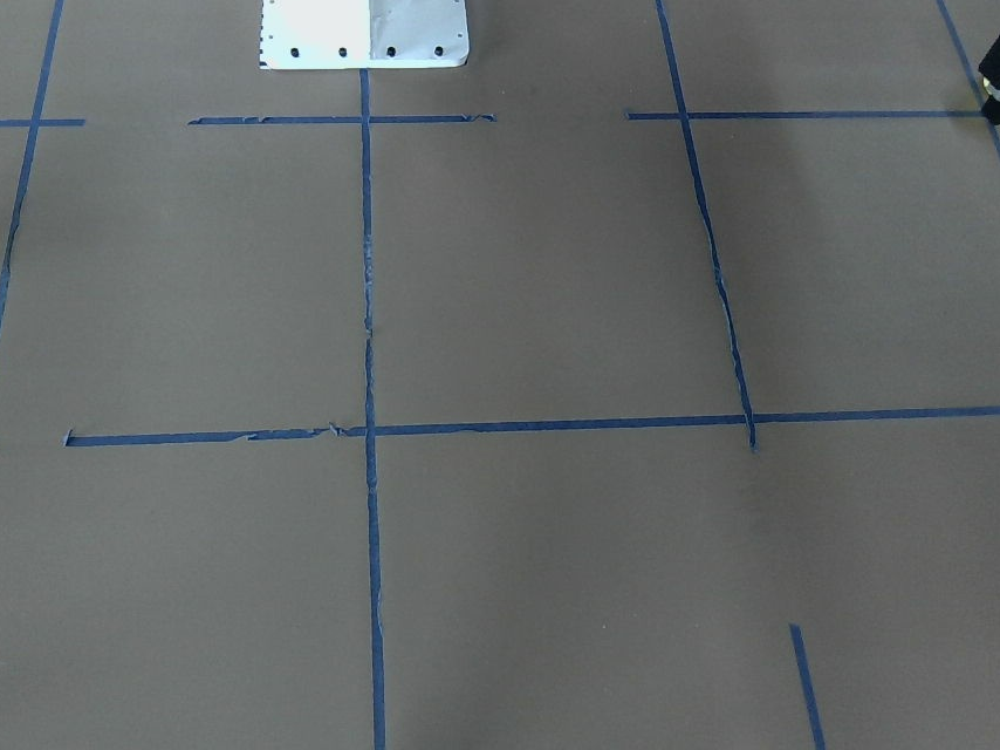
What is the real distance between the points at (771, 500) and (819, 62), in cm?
60.7
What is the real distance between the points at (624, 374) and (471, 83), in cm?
42.1
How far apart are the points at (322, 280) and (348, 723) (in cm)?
44.9
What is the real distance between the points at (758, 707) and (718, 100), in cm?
70.2
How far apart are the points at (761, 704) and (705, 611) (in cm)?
9.0
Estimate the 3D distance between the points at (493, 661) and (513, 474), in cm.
17.8
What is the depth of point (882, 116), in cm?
103.0
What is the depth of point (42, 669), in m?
0.730
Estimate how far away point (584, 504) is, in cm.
81.4
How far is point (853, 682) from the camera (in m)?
0.754
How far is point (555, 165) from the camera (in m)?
0.975
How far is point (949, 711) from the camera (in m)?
0.748
